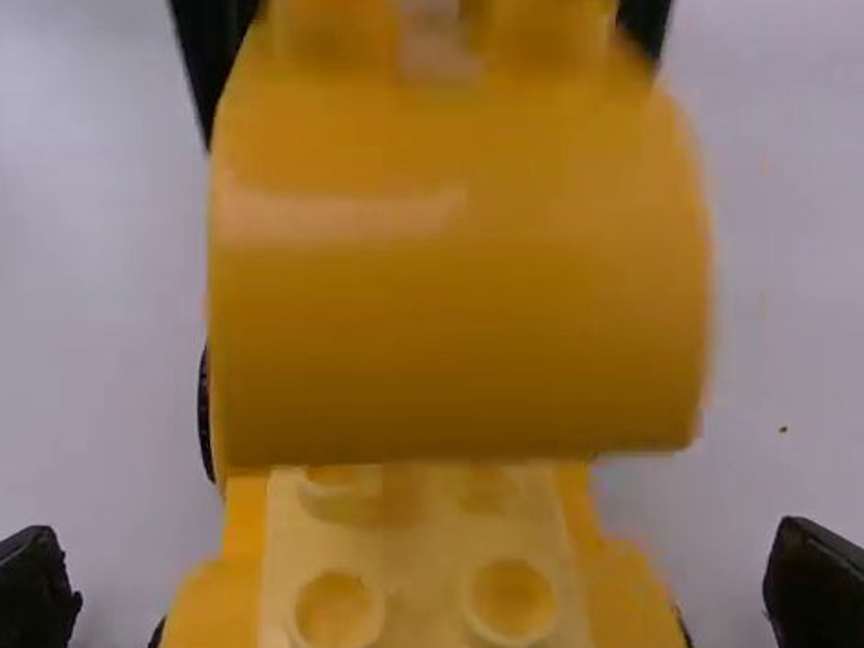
1. TCP to the curved yellow block at <448, 274>, side/vertical/depth components? Round it. Use a full sentence.
The move that takes the tool tip to the curved yellow block at <448, 274>, in its own frame, is 0 cm right, 5 cm up and 3 cm back.
